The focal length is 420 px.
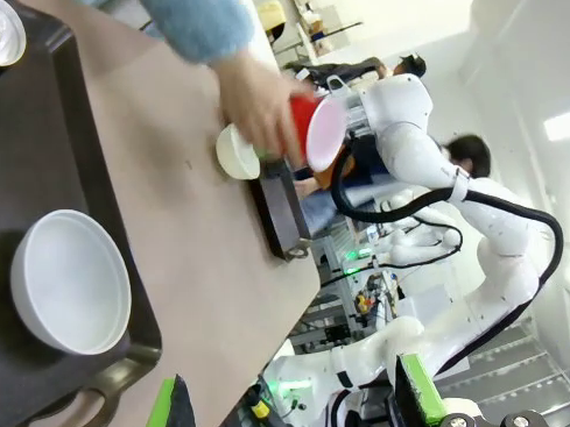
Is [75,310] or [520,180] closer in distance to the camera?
[75,310]

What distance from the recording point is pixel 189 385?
463mm

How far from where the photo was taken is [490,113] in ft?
13.267

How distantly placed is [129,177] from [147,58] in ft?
0.794

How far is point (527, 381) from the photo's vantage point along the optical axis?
3.533 metres

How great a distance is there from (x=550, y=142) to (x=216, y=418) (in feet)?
11.578

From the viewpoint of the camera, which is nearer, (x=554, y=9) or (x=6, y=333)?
(x=6, y=333)

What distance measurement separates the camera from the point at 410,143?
2.326ft

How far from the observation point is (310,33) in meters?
3.867

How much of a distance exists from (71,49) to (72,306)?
0.282m

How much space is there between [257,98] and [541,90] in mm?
3321

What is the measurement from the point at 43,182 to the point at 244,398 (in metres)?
0.653

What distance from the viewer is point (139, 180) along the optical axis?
50.6 cm

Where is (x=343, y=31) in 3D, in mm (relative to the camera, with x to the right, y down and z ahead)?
(605, -1866, 4054)

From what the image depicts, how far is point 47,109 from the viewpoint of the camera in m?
0.372

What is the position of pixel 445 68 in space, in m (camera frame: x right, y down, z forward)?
(1.830, -1.651, 4.381)

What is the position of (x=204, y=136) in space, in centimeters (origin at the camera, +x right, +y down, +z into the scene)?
(-14.5, -13.9, 74.6)

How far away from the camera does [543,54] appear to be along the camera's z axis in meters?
2.650

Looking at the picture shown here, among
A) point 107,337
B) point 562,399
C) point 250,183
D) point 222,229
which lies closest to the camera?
point 107,337

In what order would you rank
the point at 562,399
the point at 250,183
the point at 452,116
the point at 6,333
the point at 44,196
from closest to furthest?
1. the point at 6,333
2. the point at 44,196
3. the point at 250,183
4. the point at 562,399
5. the point at 452,116

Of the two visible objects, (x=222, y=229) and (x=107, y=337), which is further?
(x=222, y=229)

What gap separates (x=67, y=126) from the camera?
1.303 ft

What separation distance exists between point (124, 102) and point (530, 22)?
328.1 cm
